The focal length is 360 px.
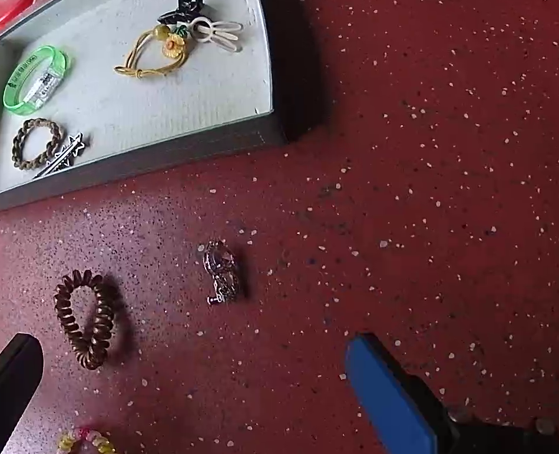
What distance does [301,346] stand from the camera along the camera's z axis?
175 millimetres

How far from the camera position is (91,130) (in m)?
0.235

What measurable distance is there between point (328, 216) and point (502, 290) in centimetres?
10.3

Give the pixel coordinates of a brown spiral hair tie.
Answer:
(91, 317)

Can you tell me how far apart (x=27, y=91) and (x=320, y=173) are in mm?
288

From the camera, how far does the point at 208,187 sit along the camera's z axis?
20.7cm

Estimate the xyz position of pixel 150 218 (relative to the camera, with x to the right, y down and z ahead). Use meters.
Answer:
(-0.078, -0.005, 0.209)

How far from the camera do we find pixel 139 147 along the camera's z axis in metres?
0.180

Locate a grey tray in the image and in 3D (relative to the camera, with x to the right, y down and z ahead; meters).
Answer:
(115, 180), at (-0.107, -0.032, 0.220)

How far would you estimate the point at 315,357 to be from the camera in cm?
17.3

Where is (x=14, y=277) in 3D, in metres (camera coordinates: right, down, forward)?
(-0.203, 0.040, 0.224)

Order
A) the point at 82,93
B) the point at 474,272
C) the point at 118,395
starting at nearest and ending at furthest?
1. the point at 474,272
2. the point at 118,395
3. the point at 82,93

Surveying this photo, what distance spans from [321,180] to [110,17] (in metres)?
0.250

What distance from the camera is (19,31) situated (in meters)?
0.273

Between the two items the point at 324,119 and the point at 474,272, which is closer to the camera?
the point at 474,272

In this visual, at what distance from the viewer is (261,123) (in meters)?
0.173

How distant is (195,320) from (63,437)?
0.129m

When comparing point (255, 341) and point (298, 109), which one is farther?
point (298, 109)

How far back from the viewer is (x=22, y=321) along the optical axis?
21.3cm
